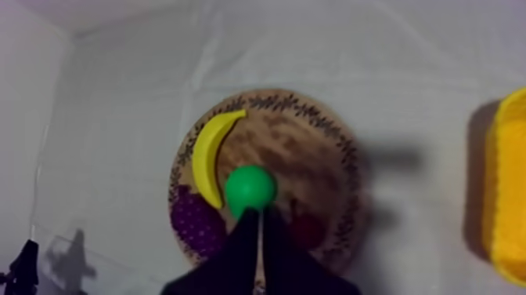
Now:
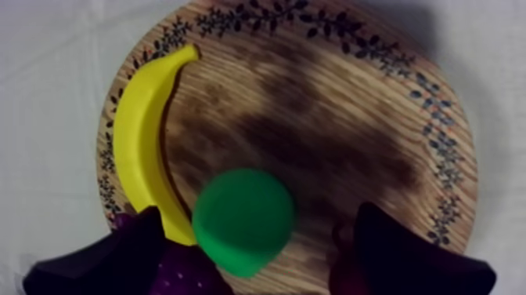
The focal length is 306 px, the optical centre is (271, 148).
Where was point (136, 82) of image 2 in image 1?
[213, 121]
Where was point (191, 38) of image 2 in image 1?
[245, 107]
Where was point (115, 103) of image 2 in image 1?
[197, 130]
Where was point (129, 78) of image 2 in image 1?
[209, 119]
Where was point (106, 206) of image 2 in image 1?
[171, 185]
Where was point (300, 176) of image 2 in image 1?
[281, 179]
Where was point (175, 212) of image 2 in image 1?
[215, 189]
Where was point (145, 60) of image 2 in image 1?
[220, 112]
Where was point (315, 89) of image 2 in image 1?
[294, 139]
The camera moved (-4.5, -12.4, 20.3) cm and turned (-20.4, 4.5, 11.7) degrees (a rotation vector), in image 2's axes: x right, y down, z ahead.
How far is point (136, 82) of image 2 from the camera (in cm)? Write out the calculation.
Match in image 1: (213, 121)
Lens distortion: too large to triangulate
Depth by eye ≈ 18.6 cm
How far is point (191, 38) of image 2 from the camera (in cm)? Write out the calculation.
Match in image 1: (245, 107)
Lens distortion: too large to triangulate
Depth by eye ≈ 19.6 cm
